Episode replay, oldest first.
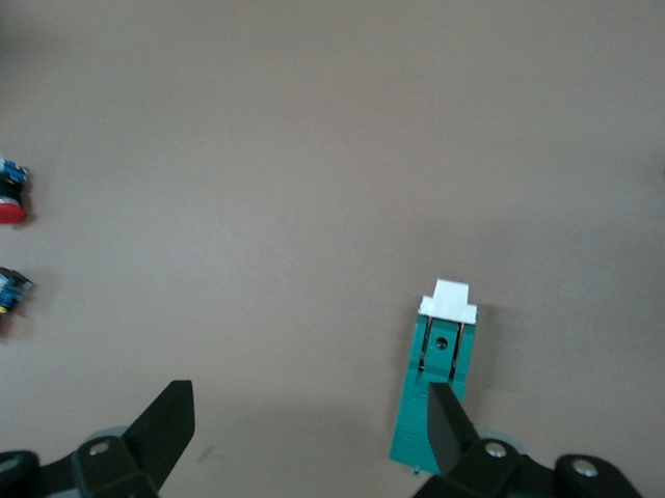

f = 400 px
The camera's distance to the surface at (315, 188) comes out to 38 centimetres.
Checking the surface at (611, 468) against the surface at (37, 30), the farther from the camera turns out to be the surface at (37, 30).
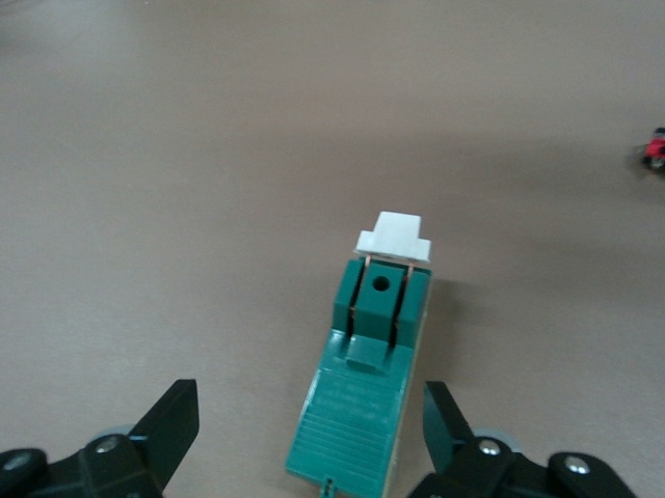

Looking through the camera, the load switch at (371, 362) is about 19 centimetres away.
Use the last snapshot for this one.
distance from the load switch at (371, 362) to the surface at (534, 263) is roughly 13 centimetres
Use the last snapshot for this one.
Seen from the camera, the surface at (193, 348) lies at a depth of 24 centimetres.
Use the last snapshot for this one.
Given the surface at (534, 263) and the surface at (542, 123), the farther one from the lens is the surface at (542, 123).
